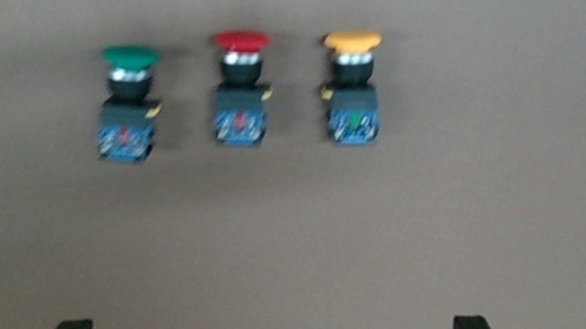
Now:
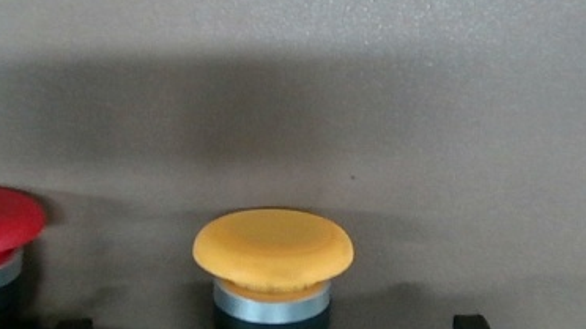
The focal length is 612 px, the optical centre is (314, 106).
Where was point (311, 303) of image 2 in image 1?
[366, 57]
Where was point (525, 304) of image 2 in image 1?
[445, 59]
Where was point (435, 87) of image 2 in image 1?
out of view
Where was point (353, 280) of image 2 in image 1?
[379, 55]
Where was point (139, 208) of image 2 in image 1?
[297, 33]
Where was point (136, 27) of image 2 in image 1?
out of view
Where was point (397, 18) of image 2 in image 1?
out of view
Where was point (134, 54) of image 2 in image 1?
out of view
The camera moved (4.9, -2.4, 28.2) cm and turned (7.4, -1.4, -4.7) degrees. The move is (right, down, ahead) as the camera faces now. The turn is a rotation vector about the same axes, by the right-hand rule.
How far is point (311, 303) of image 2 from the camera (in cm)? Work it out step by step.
Same point in image 1: (366, 57)
Lens distortion: small
With the camera's turn undone = (366, 57) rotated by (-7.4, 1.4, 4.7) degrees = (382, 141)
Parallax in y = 141 − 303 = -162 px
Pixels from centre = 141 − 106 = 35 px
Depth = (focal length × move down − pixels from centre × move ahead) ÷ parallax = (612 × (-2.4) − 35 × 28.2) ÷ (-162) = (-1468.8 − 987) ÷ (-162) = -2455.8 ÷ (-162) = 15.2 cm
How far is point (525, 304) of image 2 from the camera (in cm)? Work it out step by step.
Same point in image 1: (445, 59)
Lens distortion: small
With the camera's turn undone = (445, 59) rotated by (-7.4, 1.4, 4.7) degrees = (461, 150)
Parallax in y = 150 − 304 = -154 px
Pixels from centre = 150 − 106 = 44 px
Depth = (focal length × move down − pixels from centre × move ahead) ÷ parallax = (612 × (-2.4) − 44 × 28.2) ÷ (-154) = (-1468.8 − 1240.8) ÷ (-154) = -2709.6 ÷ (-154) = 17.6 cm
